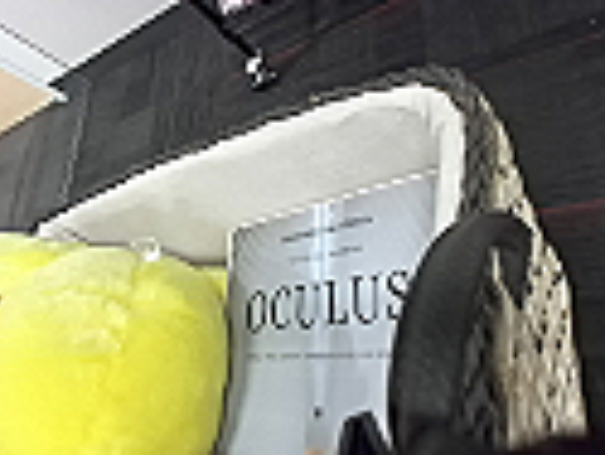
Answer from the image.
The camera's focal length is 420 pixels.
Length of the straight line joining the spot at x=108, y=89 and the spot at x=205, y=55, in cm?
roughly 59.7cm
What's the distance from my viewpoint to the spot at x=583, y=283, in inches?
roughly 26.4in
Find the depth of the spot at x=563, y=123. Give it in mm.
roughly 758mm
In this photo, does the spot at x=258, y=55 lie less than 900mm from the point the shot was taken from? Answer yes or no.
no
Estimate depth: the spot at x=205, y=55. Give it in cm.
roughly 147.9cm
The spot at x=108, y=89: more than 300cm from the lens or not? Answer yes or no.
no
